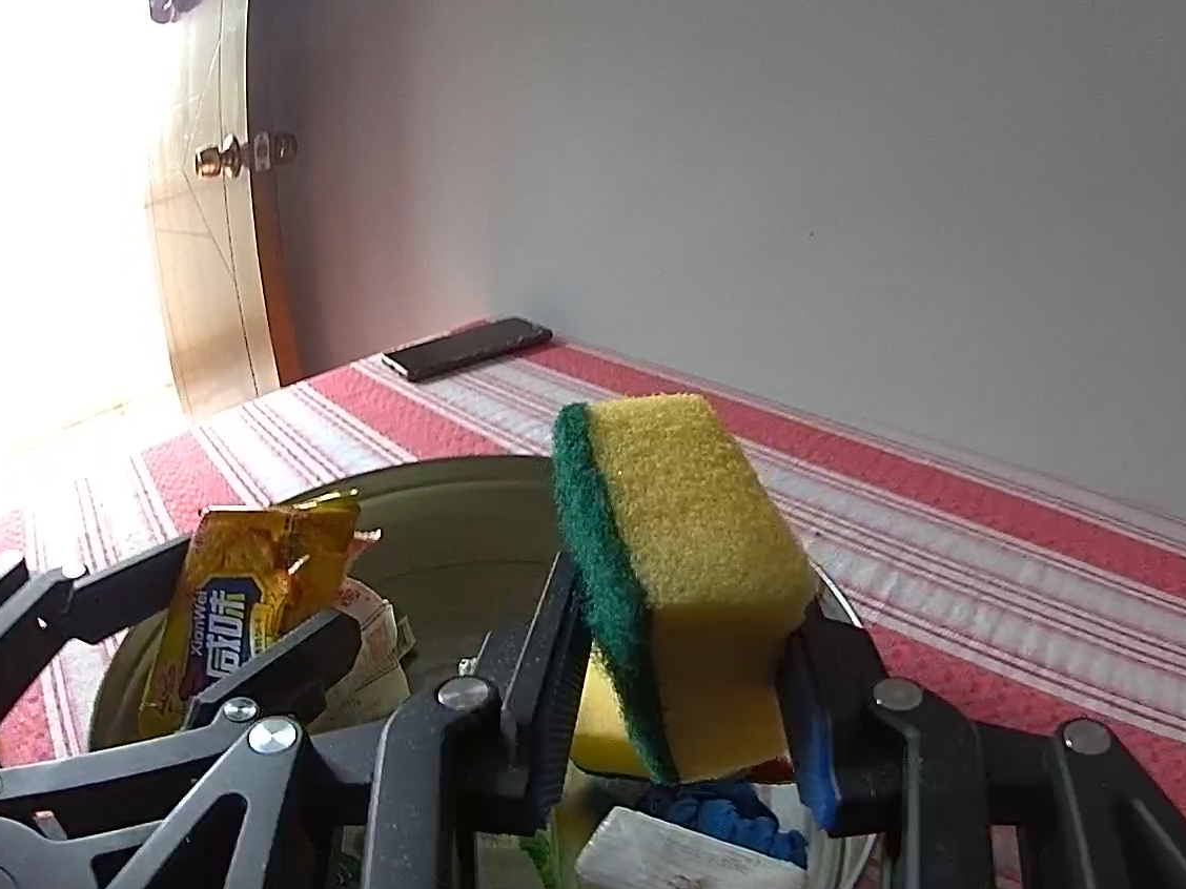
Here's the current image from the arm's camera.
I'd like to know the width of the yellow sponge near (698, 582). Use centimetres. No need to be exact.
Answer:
4 cm
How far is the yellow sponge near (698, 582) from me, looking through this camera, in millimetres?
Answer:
95 mm
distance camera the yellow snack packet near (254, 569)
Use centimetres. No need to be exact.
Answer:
15 cm
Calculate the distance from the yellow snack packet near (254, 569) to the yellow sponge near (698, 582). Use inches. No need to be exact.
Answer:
5 in
